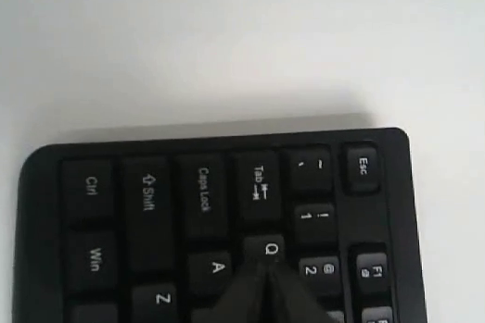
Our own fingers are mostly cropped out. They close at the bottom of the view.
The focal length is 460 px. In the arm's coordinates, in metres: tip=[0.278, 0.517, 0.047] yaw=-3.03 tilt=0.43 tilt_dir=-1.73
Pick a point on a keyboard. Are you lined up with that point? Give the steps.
Keyboard: at (136, 232)
Where the gripper would land: (244, 287)
Gap right in the image ≈ -0.038 m
Gap up in the image ≈ 0.021 m
Image right, in the arm's axes = (cos(yaw), sin(yaw)) = (cos(-3.03), sin(-3.03)) = (-0.994, -0.111)
Image up, in the arm's axes = (-sin(yaw), cos(yaw)) = (0.111, -0.994)
Move = gap right · image right + gap up · image up = -0.038 · (-0.994, -0.111) + 0.021 · (0.111, -0.994) = (0.040, -0.017) m
New position = tip + move = (0.278, 0.517) + (0.040, -0.017) = (0.318, 0.500) m
Length of the move = √(0.040² + (-0.017)²) = 0.043 m
Lined up (within 0.02 m)? 0.043 ≥ 0.02, so no
